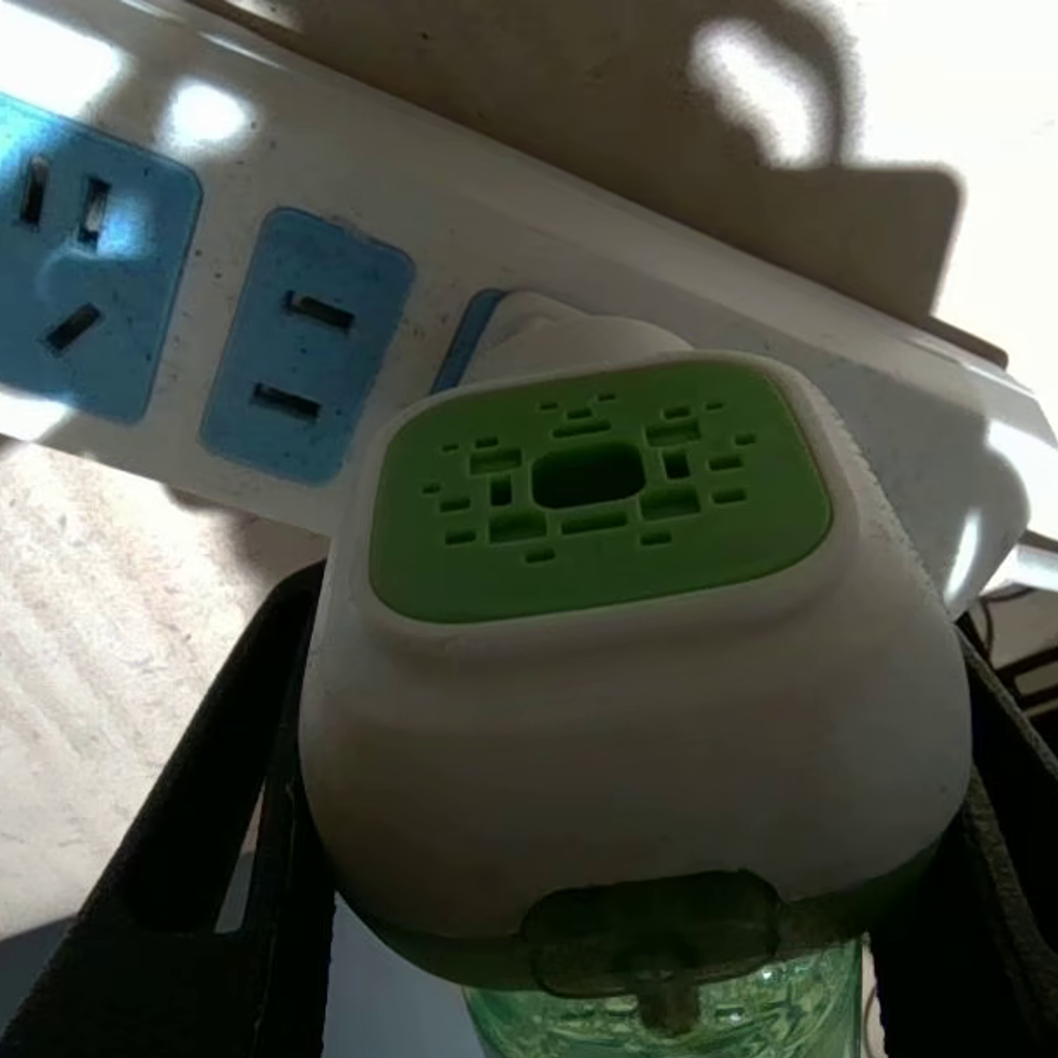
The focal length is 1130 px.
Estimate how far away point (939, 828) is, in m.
0.09
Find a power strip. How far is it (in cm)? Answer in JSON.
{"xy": [134, 245], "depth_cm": 13.3}
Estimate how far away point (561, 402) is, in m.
0.10
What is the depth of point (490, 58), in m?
0.15
